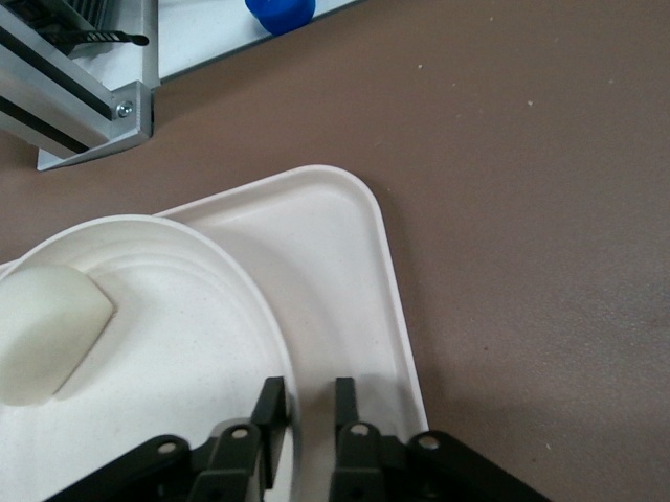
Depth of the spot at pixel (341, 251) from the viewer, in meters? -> roughly 0.183 m
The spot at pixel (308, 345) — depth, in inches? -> roughly 6.9 in
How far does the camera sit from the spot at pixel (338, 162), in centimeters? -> roughly 20.1 cm
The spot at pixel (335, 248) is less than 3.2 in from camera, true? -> no
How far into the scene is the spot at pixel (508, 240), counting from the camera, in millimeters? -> roughly 167 mm
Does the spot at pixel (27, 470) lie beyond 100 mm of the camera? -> yes
